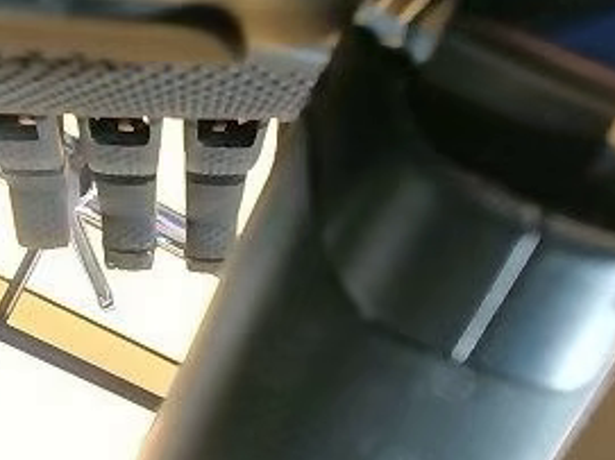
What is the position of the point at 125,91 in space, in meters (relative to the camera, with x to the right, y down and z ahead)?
(-0.019, -0.014, 0.072)

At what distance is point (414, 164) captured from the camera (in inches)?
1.84

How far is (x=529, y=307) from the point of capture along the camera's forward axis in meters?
0.05

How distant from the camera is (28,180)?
0.435ft

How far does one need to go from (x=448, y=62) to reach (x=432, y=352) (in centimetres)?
2.0

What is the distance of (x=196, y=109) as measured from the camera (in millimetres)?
77

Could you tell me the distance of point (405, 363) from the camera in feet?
0.16

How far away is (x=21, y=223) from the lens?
0.14 meters

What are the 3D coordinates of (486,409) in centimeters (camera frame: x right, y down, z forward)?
(1.3, 1.3, 5.1)

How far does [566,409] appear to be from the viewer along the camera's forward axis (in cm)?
5.3

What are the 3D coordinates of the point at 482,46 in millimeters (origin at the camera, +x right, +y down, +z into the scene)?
(11, -12, 50)

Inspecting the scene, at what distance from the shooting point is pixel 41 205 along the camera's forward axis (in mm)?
140

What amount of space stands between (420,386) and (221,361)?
1.6 centimetres

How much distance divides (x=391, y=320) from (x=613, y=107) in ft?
0.07

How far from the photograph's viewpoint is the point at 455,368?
0.05m
